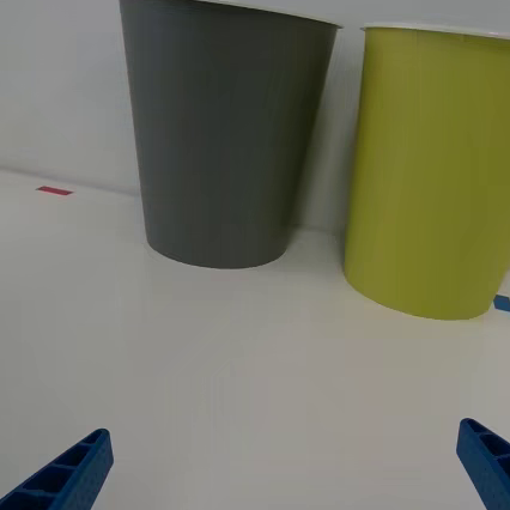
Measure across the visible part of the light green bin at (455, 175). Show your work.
Real size ≈ 23.2 cm
Edge pixels: (447, 319), (474, 34)
Size in pixels = √((474 − 447)² + (319 − 34)²) = 286 px
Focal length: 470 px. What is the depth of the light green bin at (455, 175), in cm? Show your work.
Distance = focal length × real size ÷ size in pixels = 470 × 23.2 ÷ 286 = 38.1 cm
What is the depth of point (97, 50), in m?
0.561
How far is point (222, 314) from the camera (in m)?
0.393
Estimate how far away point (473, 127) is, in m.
0.343
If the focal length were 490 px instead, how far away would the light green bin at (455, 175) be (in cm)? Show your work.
Distance = focal length × real size ÷ size in pixels = 490 × 23.2 ÷ 286 = 39.7 cm
